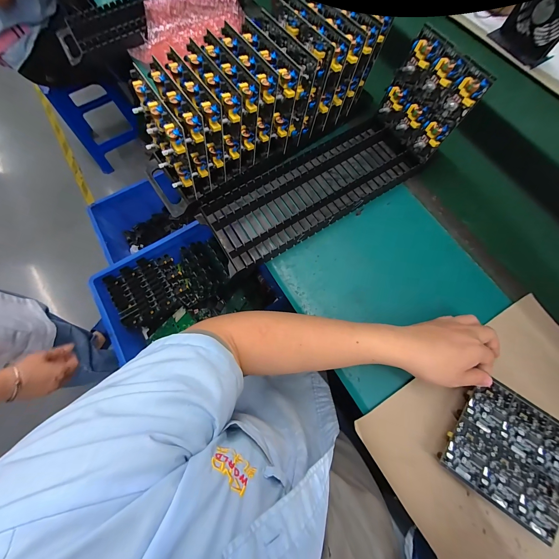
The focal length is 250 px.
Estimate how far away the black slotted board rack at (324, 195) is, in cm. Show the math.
Edge pixels: (219, 243), (401, 144)
Physical span ≈ 37.7 cm
Span in pixels = sqrt((401 - 219)^2 + (243 - 144)^2) = 207 px
Depth = focal length * physical span / span in pixels = 250 * 37.7 / 207 = 45.5 cm
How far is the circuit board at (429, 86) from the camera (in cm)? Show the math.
Edge pixels: (470, 57), (399, 143)
Physical span ≈ 18.3 cm
Span in pixels = sqrt((470 - 399)^2 + (143 - 57)^2) = 112 px
Depth = focal length * physical span / span in pixels = 250 * 18.3 / 112 = 40.8 cm
